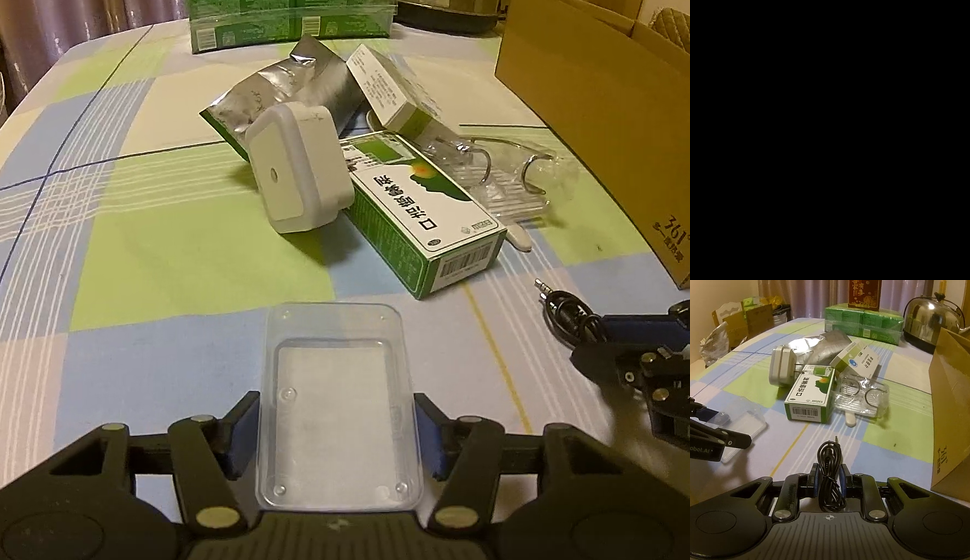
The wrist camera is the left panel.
Work out how far the green medicine box at 422,211 is from the camera's viewpoint. In m, please. Tell me briefly. 0.206 meters from the camera.
In terms of distance from the camera, does the white plug adapter at 299,167 exceed the surface at 501,53? no
How far is the green medicine box at 422,211 located from the surface at 344,239 in m? Tell me briefly. 0.050 meters or so.
Which is at less depth: the surface at 268,383 or the surface at 503,254? Tell me briefly. Should be the surface at 268,383.
Which is further into the scene, the surface at 287,428 or the surface at 344,239? Tell me briefly. Farther: the surface at 344,239
